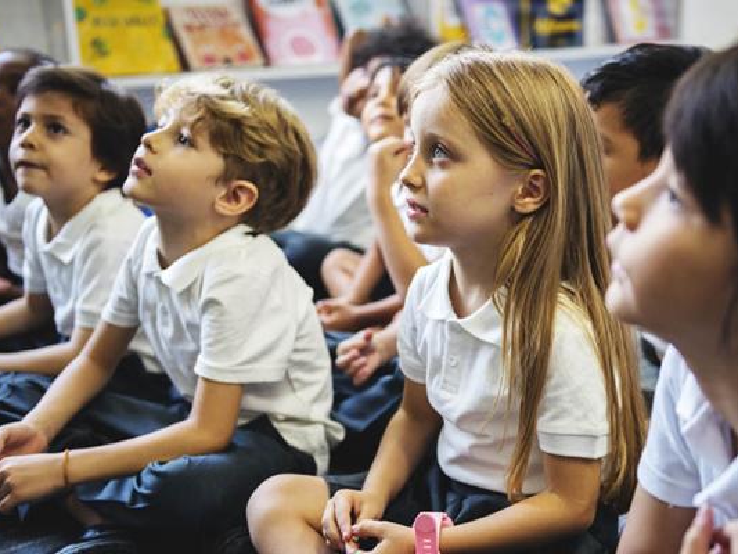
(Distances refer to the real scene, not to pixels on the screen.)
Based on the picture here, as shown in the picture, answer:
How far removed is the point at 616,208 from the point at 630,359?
0.37m

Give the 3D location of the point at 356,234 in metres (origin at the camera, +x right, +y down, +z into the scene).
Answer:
(-0.03, -0.10, 2.13)

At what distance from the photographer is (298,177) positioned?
1.33m

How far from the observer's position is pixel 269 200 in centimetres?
132

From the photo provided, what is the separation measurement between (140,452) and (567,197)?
2.09ft

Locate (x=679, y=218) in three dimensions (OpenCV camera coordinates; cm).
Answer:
(22, -4, 65)

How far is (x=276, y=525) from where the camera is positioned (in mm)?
1050

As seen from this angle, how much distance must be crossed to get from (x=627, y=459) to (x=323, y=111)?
1976 mm

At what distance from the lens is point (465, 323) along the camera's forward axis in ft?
3.31

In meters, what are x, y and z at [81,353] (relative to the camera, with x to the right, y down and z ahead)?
(-0.44, 0.12, 1.40)

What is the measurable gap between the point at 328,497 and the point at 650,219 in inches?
23.2

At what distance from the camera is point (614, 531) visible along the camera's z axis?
106cm

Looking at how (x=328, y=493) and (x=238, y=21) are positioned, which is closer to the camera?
(x=328, y=493)

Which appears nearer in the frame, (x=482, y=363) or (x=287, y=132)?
(x=482, y=363)

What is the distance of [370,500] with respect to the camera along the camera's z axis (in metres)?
1.06

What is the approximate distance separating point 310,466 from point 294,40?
5.43ft

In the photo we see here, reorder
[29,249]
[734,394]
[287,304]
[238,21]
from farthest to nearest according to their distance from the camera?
1. [238,21]
2. [29,249]
3. [287,304]
4. [734,394]

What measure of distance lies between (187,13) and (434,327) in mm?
1763

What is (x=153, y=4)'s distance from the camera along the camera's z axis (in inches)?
97.1

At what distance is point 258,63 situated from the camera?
258cm

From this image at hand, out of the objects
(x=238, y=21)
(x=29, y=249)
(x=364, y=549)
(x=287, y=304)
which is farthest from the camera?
(x=238, y=21)

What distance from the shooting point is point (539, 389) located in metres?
0.97

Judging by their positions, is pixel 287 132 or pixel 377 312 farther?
pixel 377 312
